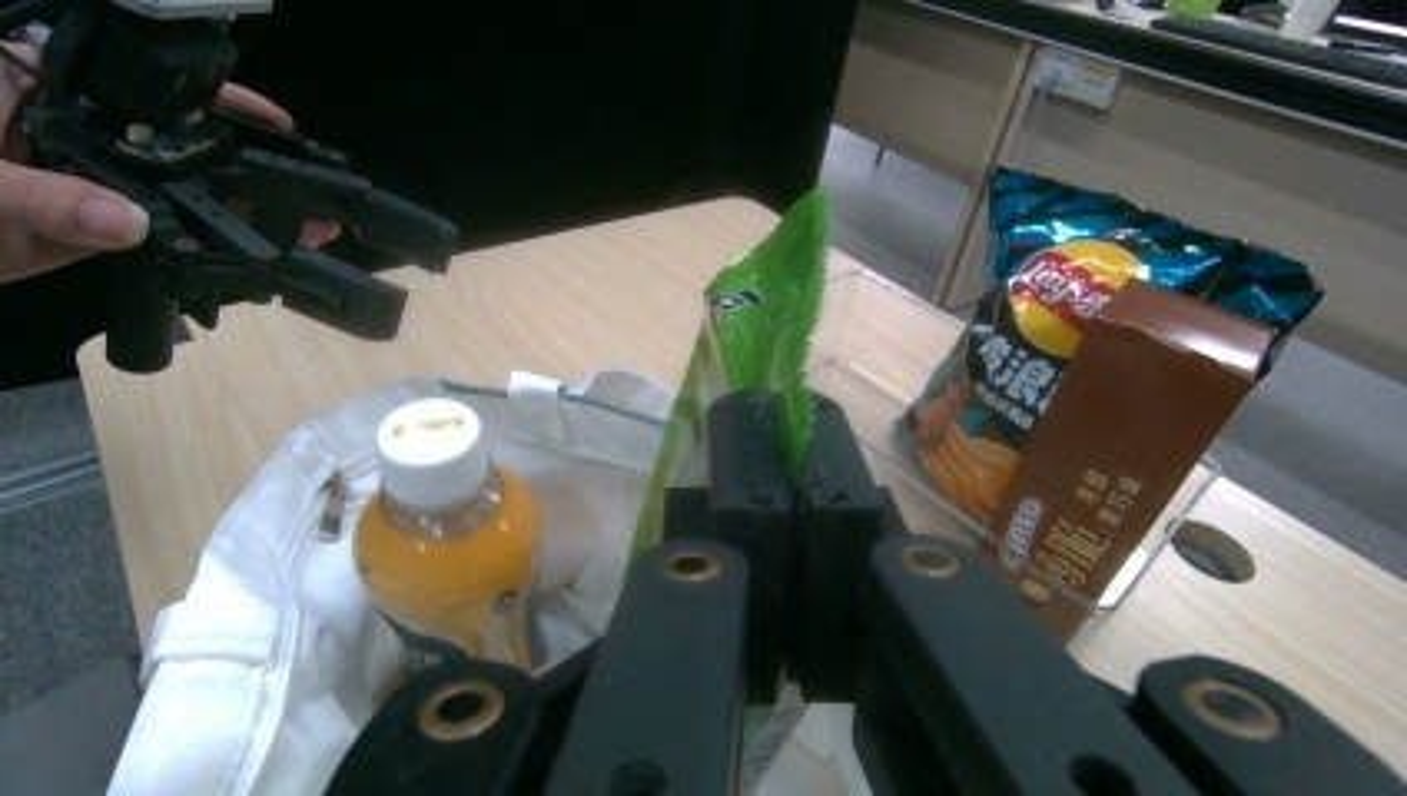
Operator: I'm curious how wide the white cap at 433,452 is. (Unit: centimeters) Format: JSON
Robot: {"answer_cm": 2.9}
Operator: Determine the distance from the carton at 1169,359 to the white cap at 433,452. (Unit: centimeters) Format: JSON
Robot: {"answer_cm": 24.2}
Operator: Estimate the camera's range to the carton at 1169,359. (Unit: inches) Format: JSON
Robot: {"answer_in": 9.7}
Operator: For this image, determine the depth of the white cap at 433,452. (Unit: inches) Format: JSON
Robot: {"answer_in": 7.9}
